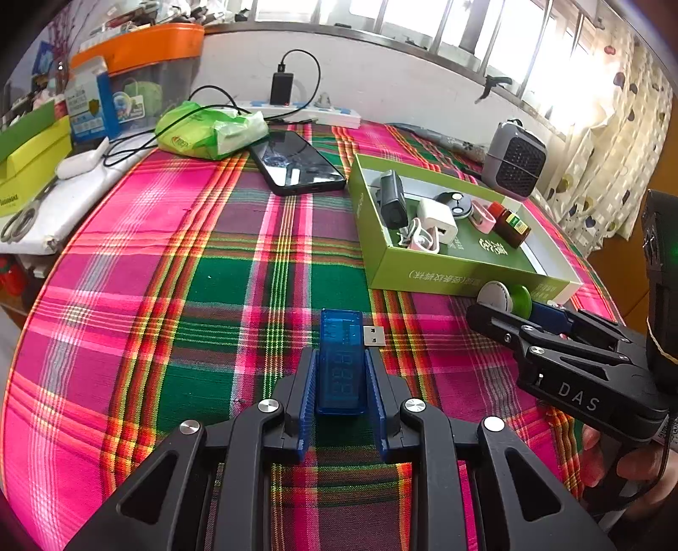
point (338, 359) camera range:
11.7 centimetres
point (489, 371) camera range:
14.0 centimetres
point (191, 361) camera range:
11.1 centimetres
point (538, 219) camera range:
36.1 centimetres
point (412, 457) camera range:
6.5 centimetres
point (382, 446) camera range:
6.7 centimetres
